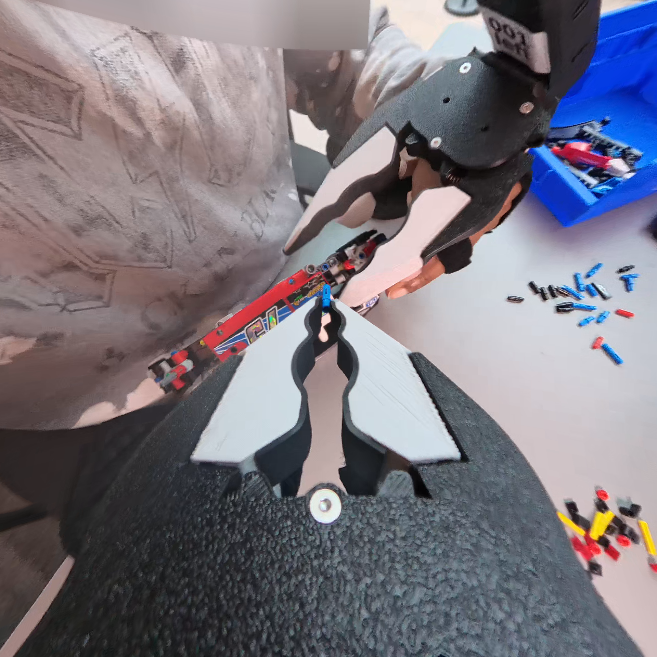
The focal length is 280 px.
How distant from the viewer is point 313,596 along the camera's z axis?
41mm

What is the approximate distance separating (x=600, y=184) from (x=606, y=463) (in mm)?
343

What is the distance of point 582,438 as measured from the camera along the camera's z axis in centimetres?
26.4

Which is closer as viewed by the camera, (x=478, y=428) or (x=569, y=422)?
(x=478, y=428)

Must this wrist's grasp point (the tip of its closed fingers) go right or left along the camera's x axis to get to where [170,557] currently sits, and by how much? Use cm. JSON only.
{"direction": "left", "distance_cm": 2.6}

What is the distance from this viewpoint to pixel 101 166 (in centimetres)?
15.9

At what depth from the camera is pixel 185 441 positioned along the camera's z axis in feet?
0.220

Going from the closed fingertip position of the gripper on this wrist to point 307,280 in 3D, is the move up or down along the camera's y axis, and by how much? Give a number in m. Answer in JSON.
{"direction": "up", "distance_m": 0.021}

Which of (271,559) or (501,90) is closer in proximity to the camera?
(271,559)

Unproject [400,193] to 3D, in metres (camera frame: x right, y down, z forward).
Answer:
(0.089, -0.165, 0.338)

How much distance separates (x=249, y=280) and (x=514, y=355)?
0.298m

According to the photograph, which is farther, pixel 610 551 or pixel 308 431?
pixel 610 551

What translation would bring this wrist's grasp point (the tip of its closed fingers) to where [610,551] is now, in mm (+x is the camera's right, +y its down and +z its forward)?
(236, 201, 77)

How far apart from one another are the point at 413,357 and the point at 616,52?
0.599 metres

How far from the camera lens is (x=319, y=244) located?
0.356 m

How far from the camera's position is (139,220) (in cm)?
18.4

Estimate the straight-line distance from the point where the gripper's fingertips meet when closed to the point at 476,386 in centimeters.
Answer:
21.5

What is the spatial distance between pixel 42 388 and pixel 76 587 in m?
0.237

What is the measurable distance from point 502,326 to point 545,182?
19.4 cm

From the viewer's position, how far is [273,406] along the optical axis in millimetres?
76

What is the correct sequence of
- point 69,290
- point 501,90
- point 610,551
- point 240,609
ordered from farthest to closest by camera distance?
point 610,551
point 69,290
point 501,90
point 240,609

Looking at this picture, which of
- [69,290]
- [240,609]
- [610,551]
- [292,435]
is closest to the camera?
[240,609]

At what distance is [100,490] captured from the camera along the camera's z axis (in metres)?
0.245

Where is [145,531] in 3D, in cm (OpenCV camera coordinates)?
(-3.4, 3.8, 5.1)

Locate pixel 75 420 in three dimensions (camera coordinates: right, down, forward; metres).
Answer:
(-0.224, 0.081, 0.244)

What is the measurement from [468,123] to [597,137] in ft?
1.369

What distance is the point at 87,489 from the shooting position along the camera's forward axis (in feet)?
0.807
